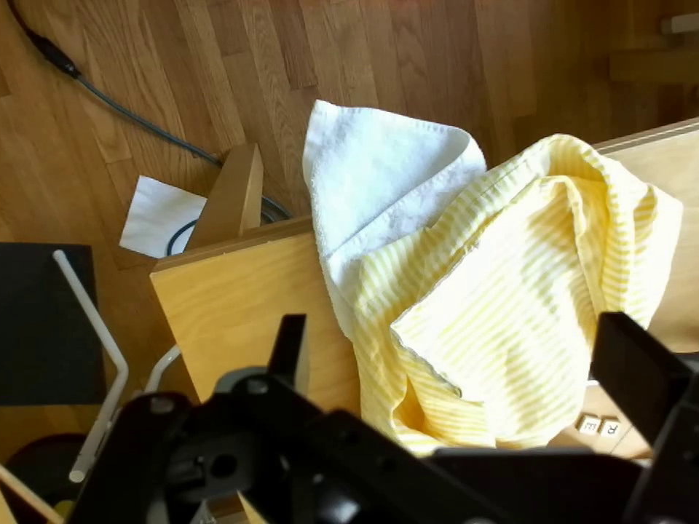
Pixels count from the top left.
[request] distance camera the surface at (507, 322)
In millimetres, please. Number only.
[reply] 414
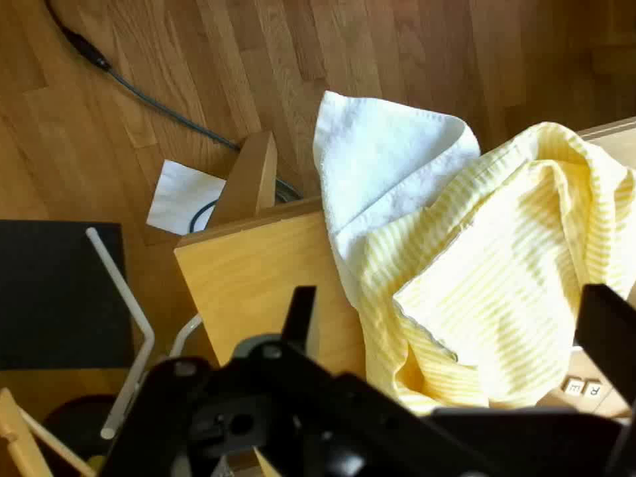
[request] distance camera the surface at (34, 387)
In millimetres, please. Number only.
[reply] 1307
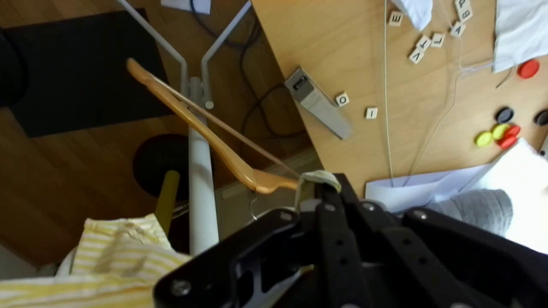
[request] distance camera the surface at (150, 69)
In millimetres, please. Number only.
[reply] 1165
